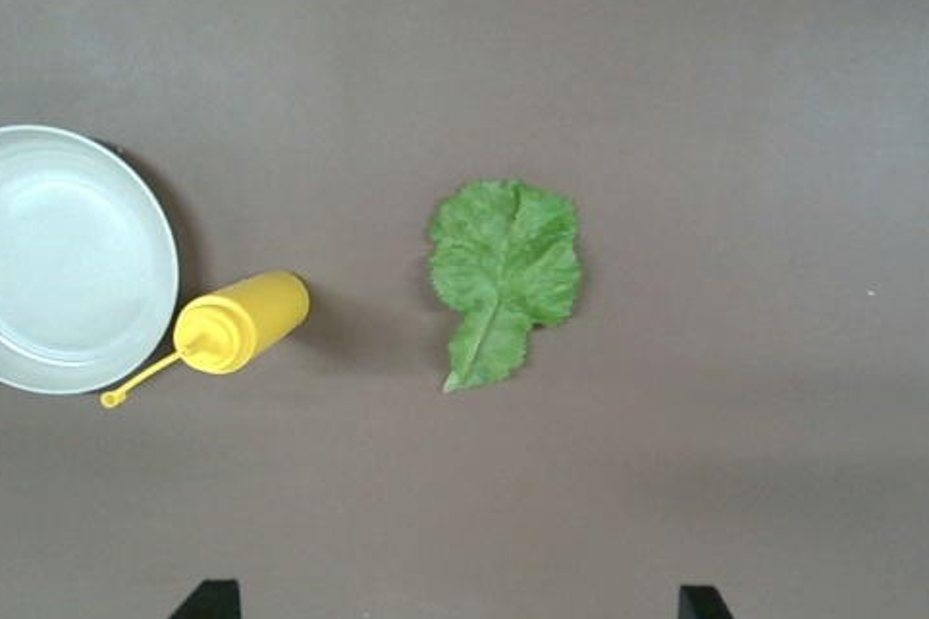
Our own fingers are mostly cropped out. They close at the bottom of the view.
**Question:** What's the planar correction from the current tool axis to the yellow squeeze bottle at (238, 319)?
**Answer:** Left 14.9 centimeters; up 3.5 centimeters

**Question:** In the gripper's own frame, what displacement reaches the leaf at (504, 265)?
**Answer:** Right 0.6 centimeters; up 6.3 centimeters; forward 39.8 centimeters

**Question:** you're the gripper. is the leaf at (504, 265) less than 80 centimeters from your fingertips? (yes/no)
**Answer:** Yes

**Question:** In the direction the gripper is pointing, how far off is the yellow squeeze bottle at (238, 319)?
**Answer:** Approximately 28.0 centimeters

